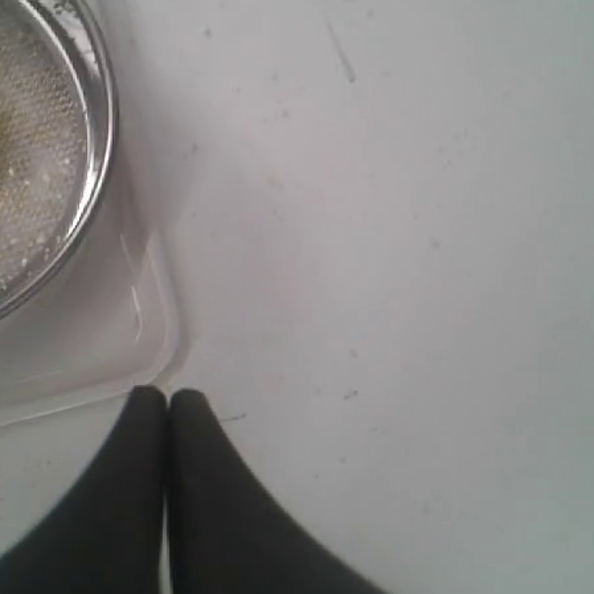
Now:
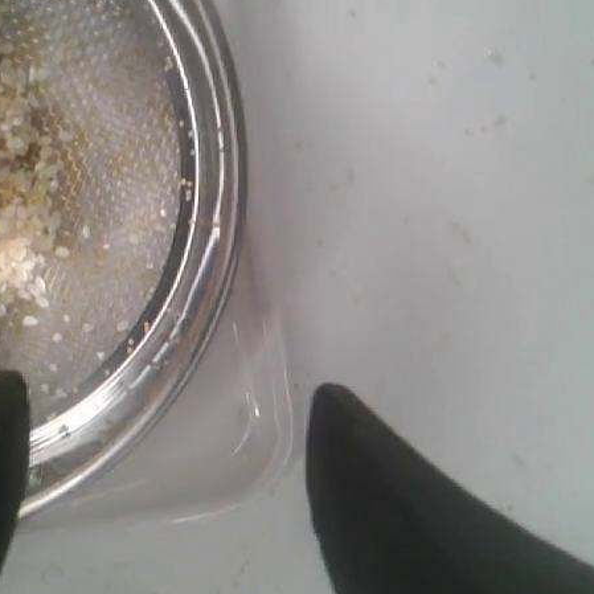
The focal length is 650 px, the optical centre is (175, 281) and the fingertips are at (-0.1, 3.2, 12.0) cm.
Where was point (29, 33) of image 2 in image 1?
out of view
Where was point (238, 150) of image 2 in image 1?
[113, 112]
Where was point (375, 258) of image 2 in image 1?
[219, 202]
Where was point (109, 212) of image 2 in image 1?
[28, 161]
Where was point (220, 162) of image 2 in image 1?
[104, 130]
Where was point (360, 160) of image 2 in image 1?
[201, 137]
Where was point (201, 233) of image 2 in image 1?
[94, 175]
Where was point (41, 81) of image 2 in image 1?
out of view
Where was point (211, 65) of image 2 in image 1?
[97, 70]
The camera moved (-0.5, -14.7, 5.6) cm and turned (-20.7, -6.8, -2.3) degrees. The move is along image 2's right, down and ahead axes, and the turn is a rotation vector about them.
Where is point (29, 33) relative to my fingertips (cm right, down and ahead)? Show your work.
Match in image 1: out of view, so can't triangulate
Estimated depth ~ 20.4 cm
Right of the camera = (x - centre x) * depth / focal length = (29 - 175) * 20.4 / 650 = -4.6 cm
Down from the camera = (y - centre y) * depth / focal length = (33 - 281) * 20.4 / 650 = -7.8 cm
From the fingertips = (right, down, depth) - fingertips = (-4.6, -7.8, 20.4) - (-0.1, 3.2, 12.0) = (-4.5, -11.0, 8.4) cm
Between the fingers? no
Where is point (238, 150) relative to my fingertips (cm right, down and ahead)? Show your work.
Match in image 1: (113, 112)
Lens distortion: small
With the camera's turn undone = (113, 112) rotated by (20.7, 6.8, 2.3) degrees = (200, -179)
Disparity in y = -179 - 150 = -329 px
Pixels from centre = -179 - 281 = -460 px
Depth = (focal length * move down - pixels from centre * move ahead) / disparity = (650 * (-14.7) - (-460) * 5.6) / (-329) = (-9555 - (-2576)) / (-329) = -6979 / (-329) = 21.2 cm
Right of the camera = (x - centre x) * depth / focal length = (238 - 175) * 21.2 / 650 = 2.1 cm
Down from the camera = (y - centre y) * depth / focal length = (150 - 281) * 21.2 / 650 = -4.3 cm
From the fingertips = (right, down, depth) - fingertips = (2.1, -4.3, 21.2) - (-0.1, 3.2, 12.0) = (2.2, -7.5, 9.2) cm
Between the fingers? no
